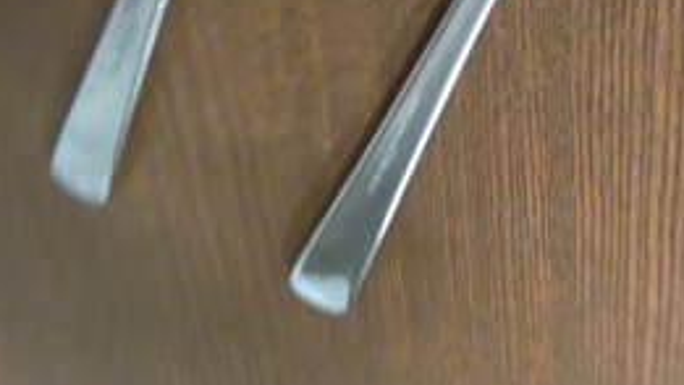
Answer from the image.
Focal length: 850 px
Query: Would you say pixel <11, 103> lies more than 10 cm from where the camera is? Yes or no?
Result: yes
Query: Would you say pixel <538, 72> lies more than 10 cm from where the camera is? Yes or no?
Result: yes
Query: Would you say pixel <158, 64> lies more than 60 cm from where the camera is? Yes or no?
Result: no
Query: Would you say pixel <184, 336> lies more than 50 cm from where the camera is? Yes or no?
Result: no
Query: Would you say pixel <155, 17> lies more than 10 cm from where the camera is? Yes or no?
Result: yes
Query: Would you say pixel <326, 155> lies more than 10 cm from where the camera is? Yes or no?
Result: yes
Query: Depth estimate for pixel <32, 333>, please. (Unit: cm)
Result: The estimated depth of pixel <32, 333> from the camera is 29.2 cm.
